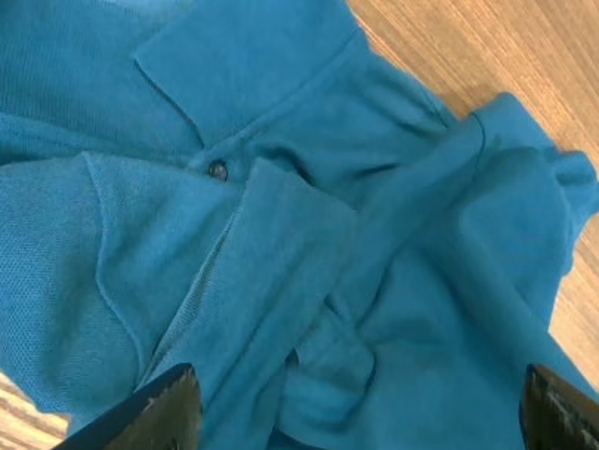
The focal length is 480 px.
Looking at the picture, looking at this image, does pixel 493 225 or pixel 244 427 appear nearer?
pixel 244 427

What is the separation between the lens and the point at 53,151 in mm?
220

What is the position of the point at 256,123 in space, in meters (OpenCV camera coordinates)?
(-0.022, -0.055, 0.265)

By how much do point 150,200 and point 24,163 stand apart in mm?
47

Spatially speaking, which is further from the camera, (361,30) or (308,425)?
(361,30)

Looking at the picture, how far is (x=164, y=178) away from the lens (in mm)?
221

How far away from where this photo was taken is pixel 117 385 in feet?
0.66

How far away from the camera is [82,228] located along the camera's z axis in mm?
198

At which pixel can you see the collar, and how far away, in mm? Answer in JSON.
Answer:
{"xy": [246, 39], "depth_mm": 263}

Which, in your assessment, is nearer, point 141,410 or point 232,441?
point 141,410

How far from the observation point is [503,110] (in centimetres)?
33.1

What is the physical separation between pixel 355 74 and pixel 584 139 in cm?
24.9

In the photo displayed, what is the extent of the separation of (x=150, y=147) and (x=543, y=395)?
0.21 metres

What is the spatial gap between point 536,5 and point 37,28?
14.03 inches

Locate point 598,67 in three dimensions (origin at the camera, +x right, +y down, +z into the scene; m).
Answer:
(0.277, -0.147, 0.409)

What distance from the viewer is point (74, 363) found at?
19.5cm

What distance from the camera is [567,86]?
391 mm

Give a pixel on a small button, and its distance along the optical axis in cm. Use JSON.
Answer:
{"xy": [216, 169], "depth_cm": 25.1}

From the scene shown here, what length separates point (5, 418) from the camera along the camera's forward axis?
0.23 m
